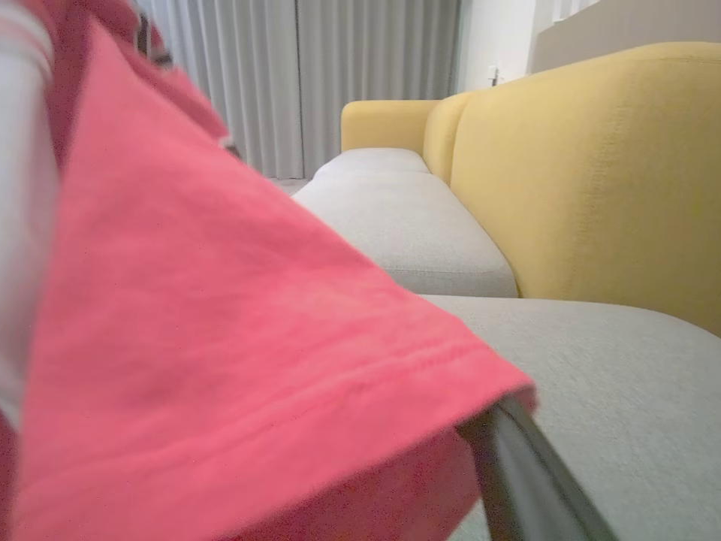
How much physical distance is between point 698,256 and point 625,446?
0.42 meters

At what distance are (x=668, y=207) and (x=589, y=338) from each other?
274 mm

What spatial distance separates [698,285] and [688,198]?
0.13 meters

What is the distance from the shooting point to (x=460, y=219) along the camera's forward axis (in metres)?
0.89

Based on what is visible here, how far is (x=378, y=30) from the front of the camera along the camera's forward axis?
11.095ft

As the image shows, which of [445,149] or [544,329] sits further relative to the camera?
[445,149]

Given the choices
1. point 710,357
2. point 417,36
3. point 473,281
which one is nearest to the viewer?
point 710,357

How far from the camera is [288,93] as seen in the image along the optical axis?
11.786ft

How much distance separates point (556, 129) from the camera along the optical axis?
621 millimetres

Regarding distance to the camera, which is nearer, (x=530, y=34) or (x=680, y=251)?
(x=680, y=251)

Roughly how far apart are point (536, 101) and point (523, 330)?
557mm

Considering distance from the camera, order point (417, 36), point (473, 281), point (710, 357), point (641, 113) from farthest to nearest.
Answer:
1. point (417, 36)
2. point (473, 281)
3. point (641, 113)
4. point (710, 357)

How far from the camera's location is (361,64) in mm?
3482

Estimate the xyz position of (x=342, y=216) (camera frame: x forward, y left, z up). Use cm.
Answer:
(86.2, 4.1, 12.3)

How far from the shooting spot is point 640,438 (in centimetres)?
24.1

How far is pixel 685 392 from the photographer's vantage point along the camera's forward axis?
0.29 metres

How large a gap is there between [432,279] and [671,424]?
42.2 cm

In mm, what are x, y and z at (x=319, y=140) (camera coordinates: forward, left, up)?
(3738, 403, 1263)

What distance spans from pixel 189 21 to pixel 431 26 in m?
2.13

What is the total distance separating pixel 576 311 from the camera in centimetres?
42.9

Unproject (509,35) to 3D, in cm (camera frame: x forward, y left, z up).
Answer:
(194.7, -75.1, 118.2)

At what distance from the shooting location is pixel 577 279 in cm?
57.3
